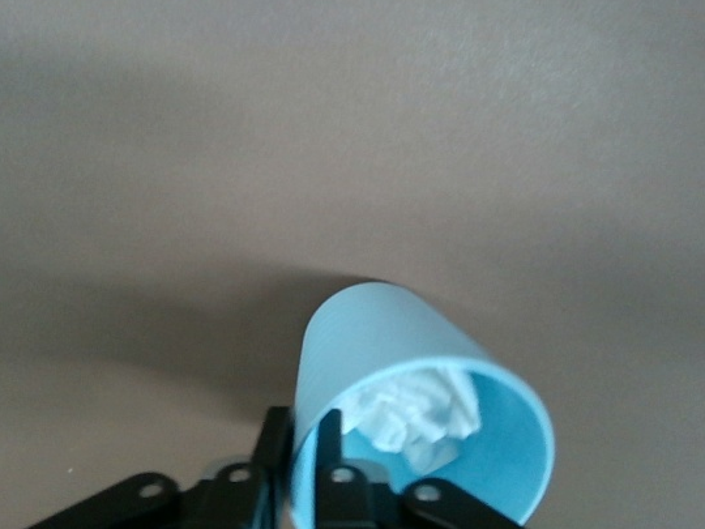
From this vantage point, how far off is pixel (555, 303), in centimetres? Approximately 21.5 cm.
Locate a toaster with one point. No toaster in view, so I can't say.
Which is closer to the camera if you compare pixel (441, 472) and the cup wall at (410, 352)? The cup wall at (410, 352).
